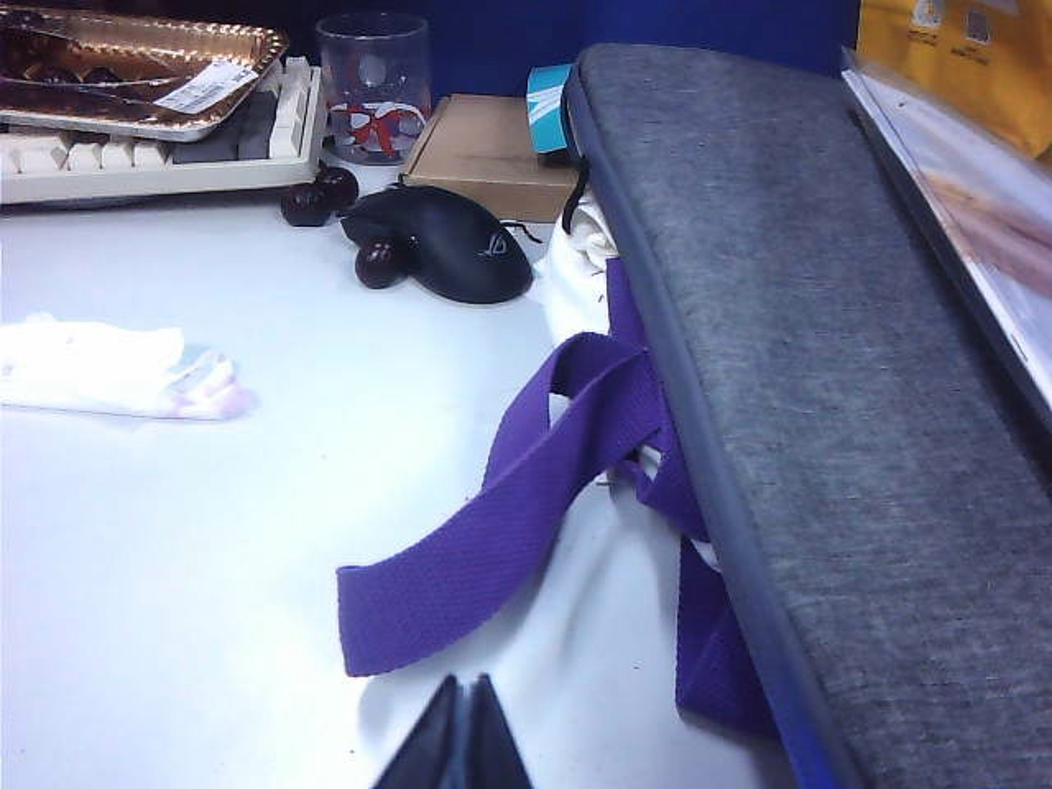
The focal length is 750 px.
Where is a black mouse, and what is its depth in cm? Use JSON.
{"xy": [466, 255], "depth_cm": 40.6}
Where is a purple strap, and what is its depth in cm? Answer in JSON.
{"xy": [406, 604], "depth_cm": 20.4}
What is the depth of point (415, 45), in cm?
53.1
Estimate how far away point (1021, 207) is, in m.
0.301
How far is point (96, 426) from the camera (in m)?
0.324
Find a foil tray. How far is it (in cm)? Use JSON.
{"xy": [161, 53], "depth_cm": 51.9}
